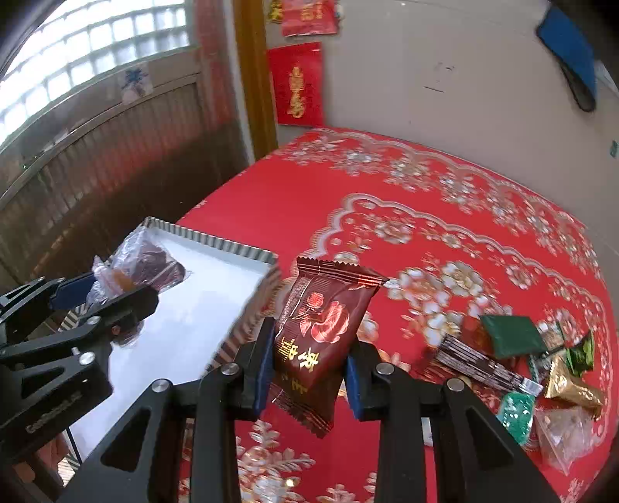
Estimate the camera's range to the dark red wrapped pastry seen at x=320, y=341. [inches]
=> 3.6 in
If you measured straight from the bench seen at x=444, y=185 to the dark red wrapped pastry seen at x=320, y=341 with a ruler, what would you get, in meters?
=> 0.410 m
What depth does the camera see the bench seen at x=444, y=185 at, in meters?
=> 0.370 m
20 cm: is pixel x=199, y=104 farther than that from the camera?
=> yes
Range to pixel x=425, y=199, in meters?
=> 0.341 m
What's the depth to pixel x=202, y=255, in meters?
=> 0.277 m
